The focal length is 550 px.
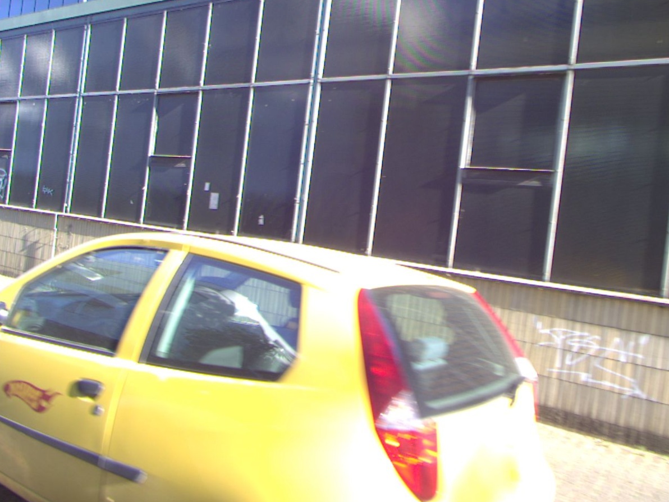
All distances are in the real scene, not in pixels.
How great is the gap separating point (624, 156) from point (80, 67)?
867 cm

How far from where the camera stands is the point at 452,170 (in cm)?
547

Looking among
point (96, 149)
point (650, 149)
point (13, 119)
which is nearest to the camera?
point (650, 149)

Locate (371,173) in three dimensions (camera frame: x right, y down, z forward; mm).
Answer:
(415, -822, 6052)

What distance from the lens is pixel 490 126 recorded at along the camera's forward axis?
17.5 ft

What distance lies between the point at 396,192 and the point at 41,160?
7.27 meters

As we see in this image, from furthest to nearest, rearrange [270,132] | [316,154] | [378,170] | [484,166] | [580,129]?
[270,132] → [316,154] → [378,170] → [484,166] → [580,129]

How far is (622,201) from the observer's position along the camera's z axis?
180 inches

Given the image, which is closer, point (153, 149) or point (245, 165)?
point (245, 165)

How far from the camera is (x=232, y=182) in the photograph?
739 centimetres

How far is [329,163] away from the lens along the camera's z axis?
21.3ft

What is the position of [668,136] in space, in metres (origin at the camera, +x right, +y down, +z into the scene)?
(2.77, -0.92, 4.37)

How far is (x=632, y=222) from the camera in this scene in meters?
4.52

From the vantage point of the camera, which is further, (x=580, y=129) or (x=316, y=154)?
(x=316, y=154)

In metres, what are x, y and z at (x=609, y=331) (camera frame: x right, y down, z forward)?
(2.34, 0.66, 4.52)

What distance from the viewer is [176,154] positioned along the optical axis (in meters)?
8.12

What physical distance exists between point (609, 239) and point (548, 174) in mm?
779

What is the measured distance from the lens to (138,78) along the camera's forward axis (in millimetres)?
8667

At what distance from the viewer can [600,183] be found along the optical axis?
465cm

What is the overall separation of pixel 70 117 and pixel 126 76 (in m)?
1.77

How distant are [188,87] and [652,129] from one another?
6060mm

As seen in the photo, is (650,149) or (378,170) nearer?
(650,149)

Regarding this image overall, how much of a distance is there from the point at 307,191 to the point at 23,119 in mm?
6894
